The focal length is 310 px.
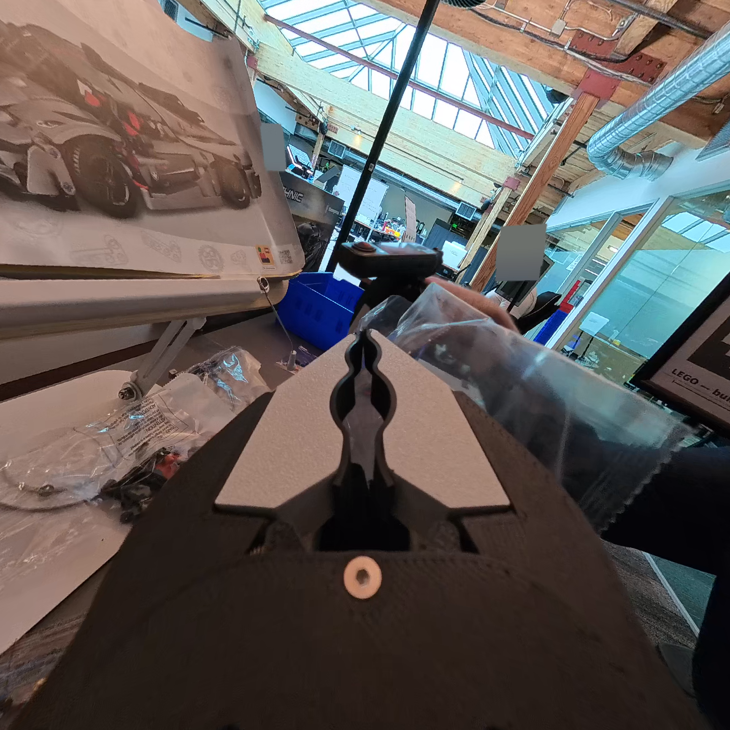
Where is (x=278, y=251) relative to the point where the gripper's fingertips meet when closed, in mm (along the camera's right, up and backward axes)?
(-78, 88, -126)

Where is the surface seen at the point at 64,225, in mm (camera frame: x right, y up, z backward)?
(-131, 61, -133)

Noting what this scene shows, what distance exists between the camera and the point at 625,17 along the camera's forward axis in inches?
108.77

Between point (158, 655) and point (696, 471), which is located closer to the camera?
point (158, 655)

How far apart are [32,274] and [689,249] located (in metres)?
4.583

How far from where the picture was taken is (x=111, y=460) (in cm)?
23.9

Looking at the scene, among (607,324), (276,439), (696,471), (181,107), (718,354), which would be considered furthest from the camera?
(607,324)

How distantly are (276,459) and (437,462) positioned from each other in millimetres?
38

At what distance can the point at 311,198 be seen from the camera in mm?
573

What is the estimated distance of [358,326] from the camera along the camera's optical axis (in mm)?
296

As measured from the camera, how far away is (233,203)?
0.243 m

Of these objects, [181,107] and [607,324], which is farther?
[607,324]

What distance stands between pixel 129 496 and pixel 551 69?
4.756m

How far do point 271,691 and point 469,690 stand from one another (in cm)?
2.5

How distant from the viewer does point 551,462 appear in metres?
0.168

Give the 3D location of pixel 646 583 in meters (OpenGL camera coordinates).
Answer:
(1.498, -1.159, -1.627)

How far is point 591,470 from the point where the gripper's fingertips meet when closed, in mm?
140

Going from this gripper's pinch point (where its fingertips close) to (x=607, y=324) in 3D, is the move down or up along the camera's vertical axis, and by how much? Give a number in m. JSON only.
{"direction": "up", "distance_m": 0.458}

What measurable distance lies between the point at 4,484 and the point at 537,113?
6381 millimetres

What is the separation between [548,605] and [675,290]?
14.107ft

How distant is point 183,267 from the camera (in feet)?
0.621

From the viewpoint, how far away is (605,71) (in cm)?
287.2

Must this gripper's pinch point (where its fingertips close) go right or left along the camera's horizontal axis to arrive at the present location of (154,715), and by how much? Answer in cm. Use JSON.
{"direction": "left", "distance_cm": 2.6}

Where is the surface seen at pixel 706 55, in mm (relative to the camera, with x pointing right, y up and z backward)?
(2161, 1961, -1940)

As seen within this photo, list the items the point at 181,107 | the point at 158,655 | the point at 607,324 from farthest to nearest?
the point at 607,324 → the point at 181,107 → the point at 158,655

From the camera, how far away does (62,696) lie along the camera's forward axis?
1.61 inches
